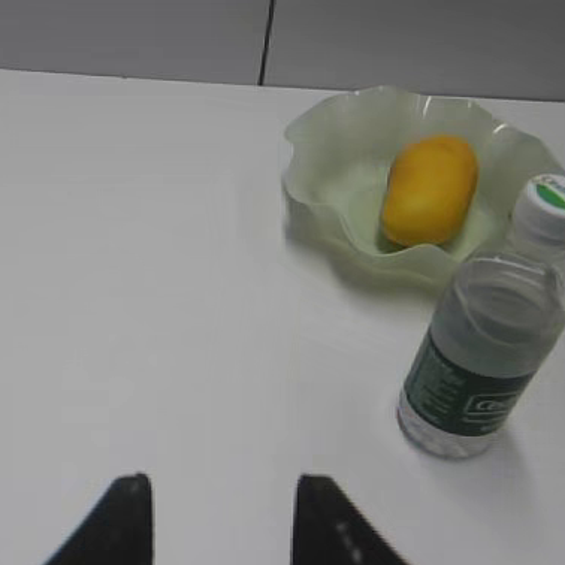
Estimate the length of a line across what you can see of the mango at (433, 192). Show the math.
Actual size ≈ 5.8 cm
Edges: (389, 182), (469, 200)
Apparent size = √((469 - 389)² + (200 - 182)²) = 82 px
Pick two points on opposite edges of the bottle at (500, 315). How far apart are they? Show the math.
Actual size ≈ 5.6 cm
Edges: (450, 285), (552, 347)
Apparent size = √((552 - 450)² + (347 - 285)²) = 119 px
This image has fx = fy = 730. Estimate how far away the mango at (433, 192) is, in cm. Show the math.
Distance from the camera = focal length · actual size / apparent size = 730 · 5.8 / 82 = 51.6 cm
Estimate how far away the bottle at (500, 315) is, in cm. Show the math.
Distance from the camera = focal length · actual size / apparent size = 730 · 5.6 / 119 = 34.4 cm
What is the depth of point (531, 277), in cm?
33.8
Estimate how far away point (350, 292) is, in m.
0.516
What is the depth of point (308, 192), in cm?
55.7
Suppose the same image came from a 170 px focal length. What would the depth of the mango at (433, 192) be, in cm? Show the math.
Distance from the camera = focal length · actual size / apparent size = 170 · 5.8 / 82 = 12.0 cm
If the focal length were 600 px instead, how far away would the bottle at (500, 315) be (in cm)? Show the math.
Distance from the camera = focal length · actual size / apparent size = 600 · 5.6 / 119 = 28.2 cm
